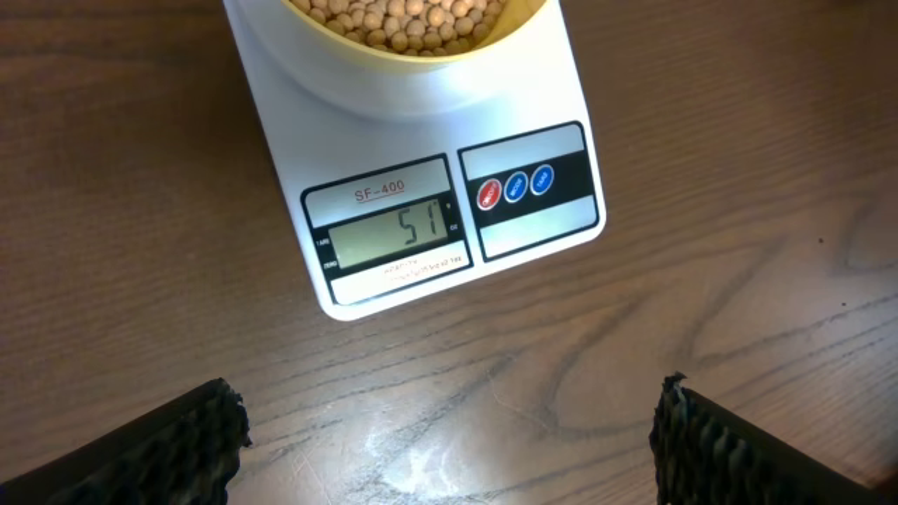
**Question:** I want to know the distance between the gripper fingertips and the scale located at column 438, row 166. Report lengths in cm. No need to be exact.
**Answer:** 14 centimeters

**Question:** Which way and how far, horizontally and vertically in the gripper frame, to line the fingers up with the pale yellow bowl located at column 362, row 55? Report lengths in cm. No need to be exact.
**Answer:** 3 centimeters to the left, 6 centimeters up

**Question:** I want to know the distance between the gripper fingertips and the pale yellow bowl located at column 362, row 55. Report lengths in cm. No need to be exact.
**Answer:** 11 centimeters

